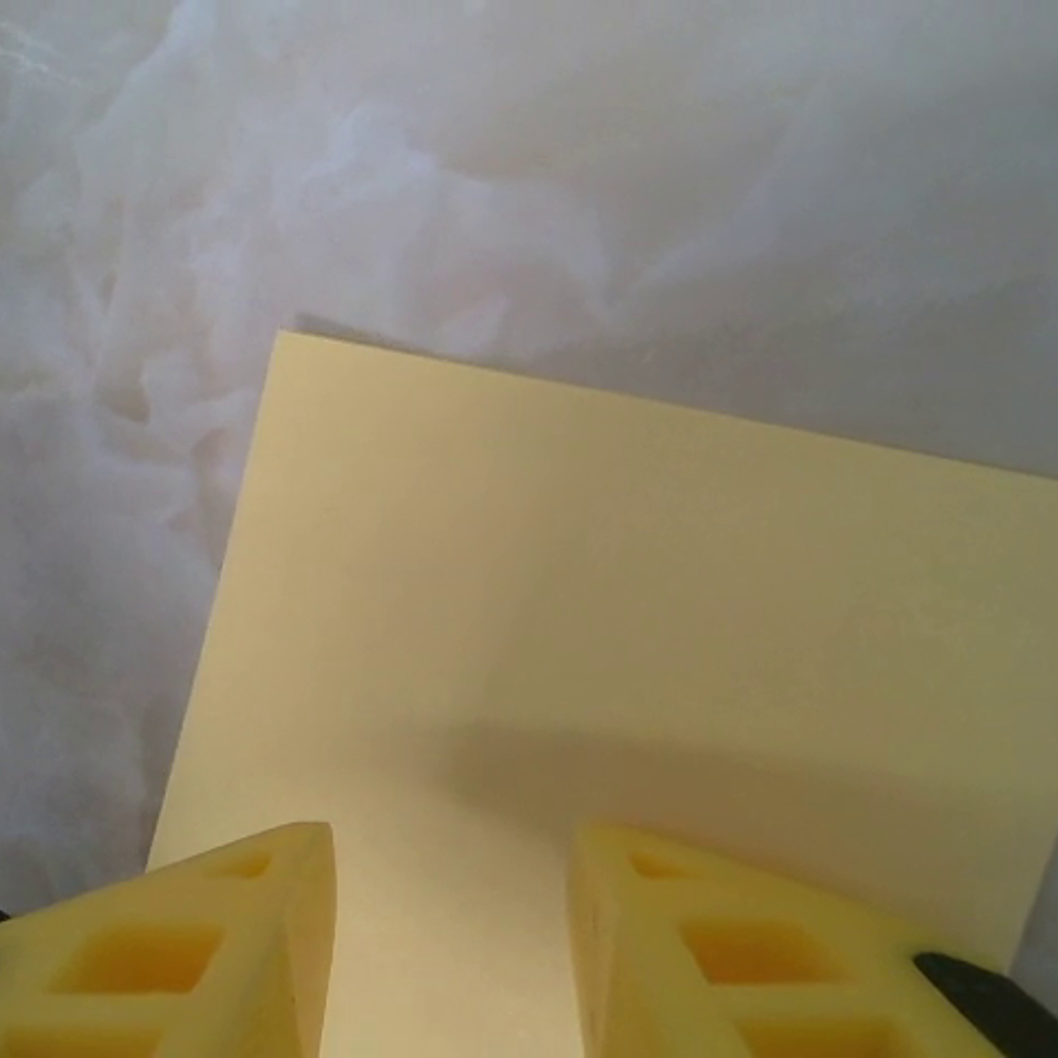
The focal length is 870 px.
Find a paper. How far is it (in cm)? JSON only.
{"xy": [523, 607], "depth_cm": 10.1}
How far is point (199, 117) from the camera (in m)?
0.12
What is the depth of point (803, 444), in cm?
8.2
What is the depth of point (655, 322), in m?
0.09
